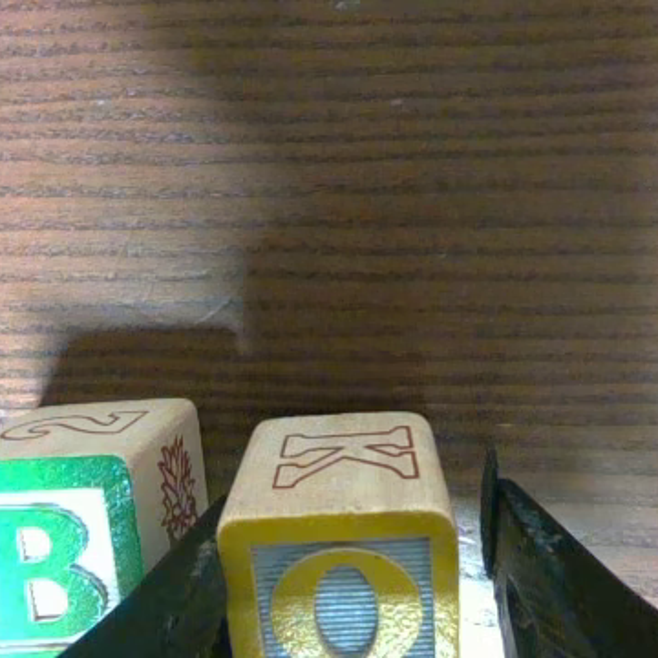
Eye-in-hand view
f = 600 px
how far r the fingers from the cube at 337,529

0.025 m

